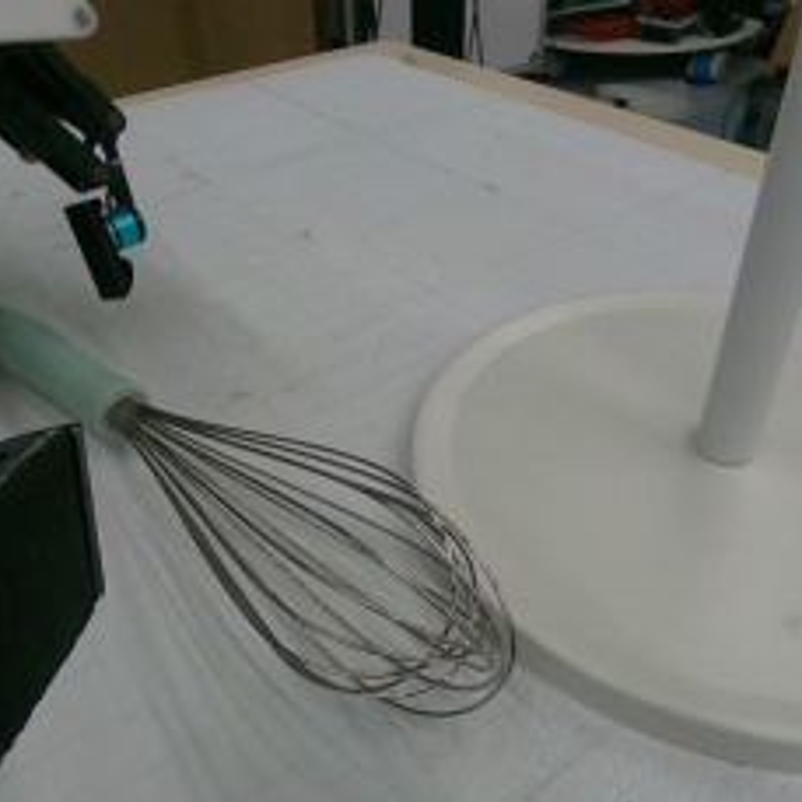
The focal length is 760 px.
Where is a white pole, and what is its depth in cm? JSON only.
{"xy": [789, 253], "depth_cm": 20.3}
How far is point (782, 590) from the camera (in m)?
0.206
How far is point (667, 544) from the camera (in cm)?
22.1
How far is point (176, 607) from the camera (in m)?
0.227
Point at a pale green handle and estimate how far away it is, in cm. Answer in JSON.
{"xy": [26, 344], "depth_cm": 30.2}
